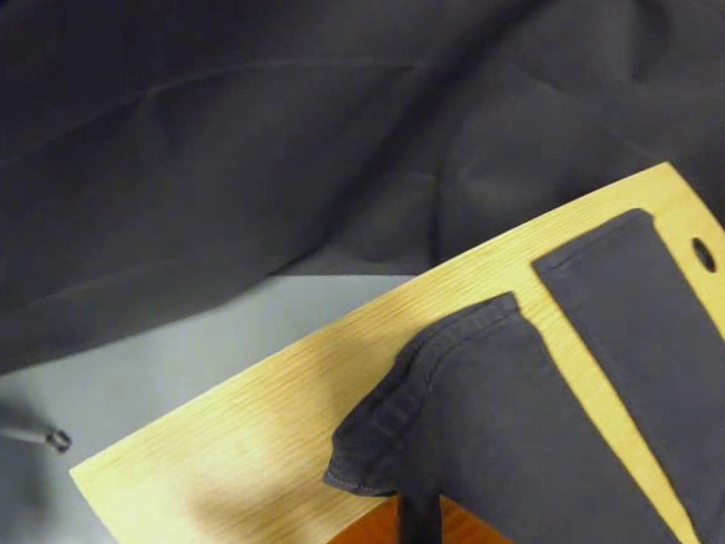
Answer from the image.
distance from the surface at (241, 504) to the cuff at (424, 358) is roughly 13 cm
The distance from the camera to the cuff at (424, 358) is 20 cm.
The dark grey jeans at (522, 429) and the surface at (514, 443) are 1 cm apart.
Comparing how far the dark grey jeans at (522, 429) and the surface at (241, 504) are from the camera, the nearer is the surface at (241, 504).
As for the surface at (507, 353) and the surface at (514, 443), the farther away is the surface at (507, 353).
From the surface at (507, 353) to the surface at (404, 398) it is 7 cm.
